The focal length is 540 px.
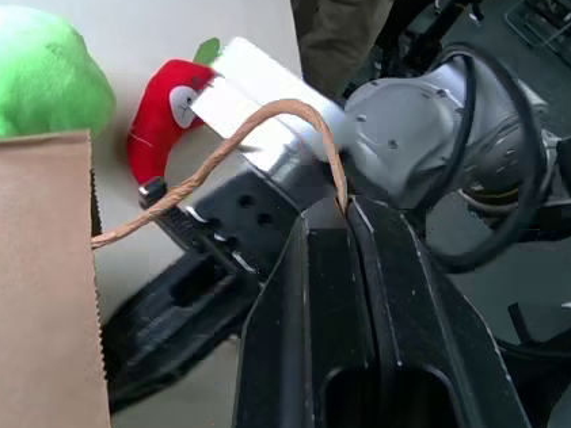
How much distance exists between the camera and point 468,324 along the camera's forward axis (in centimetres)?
6.4

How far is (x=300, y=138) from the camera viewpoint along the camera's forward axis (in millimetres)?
196

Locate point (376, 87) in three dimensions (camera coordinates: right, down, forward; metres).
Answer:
(0.042, -0.059, 0.246)

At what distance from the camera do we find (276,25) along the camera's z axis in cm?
54.7

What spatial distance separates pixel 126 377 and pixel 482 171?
0.639 ft

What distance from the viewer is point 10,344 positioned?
0.106 meters

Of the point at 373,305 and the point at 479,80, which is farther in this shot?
the point at 479,80

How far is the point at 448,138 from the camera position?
237mm

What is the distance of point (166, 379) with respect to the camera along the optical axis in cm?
16.2

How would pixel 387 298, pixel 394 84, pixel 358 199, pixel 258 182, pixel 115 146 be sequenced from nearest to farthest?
pixel 387 298
pixel 358 199
pixel 258 182
pixel 394 84
pixel 115 146

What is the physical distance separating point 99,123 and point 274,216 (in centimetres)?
15.5

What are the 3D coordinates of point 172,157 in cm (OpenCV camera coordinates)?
(-7.0, -3.6, 33.8)

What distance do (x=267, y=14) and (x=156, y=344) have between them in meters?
0.470

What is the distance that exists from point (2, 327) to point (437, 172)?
184mm

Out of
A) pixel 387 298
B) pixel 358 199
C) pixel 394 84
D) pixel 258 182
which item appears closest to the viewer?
pixel 387 298

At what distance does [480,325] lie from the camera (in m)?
0.065

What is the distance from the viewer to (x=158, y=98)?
1.066 ft

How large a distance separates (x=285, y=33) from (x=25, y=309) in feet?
1.586

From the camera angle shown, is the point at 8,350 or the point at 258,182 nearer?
the point at 8,350

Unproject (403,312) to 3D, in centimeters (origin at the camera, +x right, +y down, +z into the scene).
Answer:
(1.4, 1.2, 6.3)

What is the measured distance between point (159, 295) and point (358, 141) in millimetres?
107

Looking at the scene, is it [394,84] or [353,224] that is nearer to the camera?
[353,224]

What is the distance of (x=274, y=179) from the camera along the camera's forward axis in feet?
0.644
